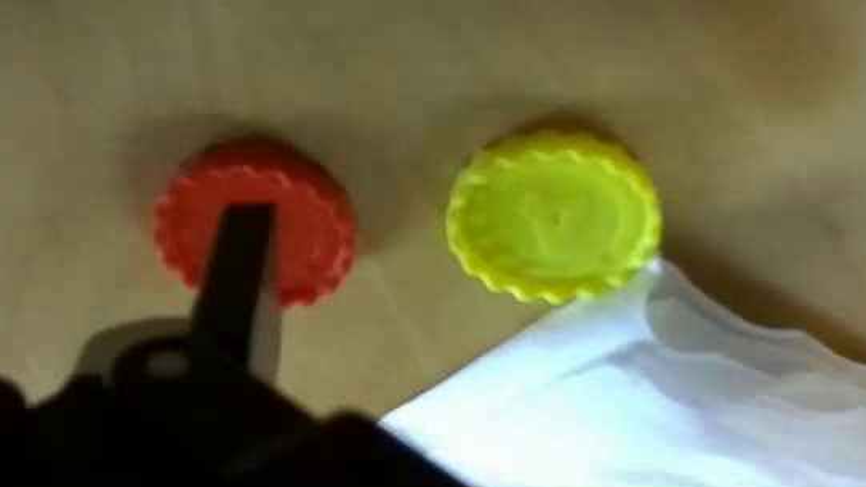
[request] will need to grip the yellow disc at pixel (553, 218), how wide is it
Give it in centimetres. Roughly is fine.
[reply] 3
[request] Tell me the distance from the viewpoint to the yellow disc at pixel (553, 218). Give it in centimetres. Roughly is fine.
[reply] 18
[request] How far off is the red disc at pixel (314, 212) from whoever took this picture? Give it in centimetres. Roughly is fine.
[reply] 18
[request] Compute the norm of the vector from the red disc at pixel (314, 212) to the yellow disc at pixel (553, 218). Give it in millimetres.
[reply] 37
